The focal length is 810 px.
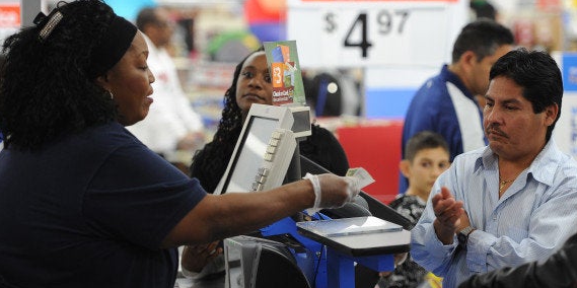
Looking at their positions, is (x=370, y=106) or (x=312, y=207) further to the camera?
(x=370, y=106)

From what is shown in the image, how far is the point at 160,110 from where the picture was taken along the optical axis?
252 inches

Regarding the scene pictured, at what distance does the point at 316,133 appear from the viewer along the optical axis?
3.53 metres

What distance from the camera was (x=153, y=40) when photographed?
6.79 meters

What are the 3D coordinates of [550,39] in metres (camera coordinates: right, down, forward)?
(3.38, -1.36, 10.43)

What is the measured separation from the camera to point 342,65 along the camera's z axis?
508cm

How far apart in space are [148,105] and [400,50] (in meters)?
3.09

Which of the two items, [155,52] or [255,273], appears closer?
[255,273]

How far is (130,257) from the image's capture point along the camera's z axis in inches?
80.1

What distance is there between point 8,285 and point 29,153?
0.34 m

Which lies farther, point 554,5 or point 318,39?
point 554,5

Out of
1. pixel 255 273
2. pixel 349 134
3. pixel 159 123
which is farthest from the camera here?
pixel 159 123

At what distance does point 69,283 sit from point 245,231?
1.50ft

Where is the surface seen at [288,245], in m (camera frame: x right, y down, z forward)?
(0.00, 0.33, 2.65)

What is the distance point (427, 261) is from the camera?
2.38 metres

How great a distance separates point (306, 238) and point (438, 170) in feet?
5.67

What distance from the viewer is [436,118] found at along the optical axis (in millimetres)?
4213

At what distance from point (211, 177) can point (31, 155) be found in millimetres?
1426

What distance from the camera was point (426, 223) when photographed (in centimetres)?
240

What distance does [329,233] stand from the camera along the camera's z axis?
2256 millimetres

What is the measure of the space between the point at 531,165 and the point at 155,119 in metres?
4.47

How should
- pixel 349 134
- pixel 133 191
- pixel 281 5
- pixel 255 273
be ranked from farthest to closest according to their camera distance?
1. pixel 281 5
2. pixel 349 134
3. pixel 255 273
4. pixel 133 191

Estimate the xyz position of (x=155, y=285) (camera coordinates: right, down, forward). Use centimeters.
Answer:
(-34, 37, 210)
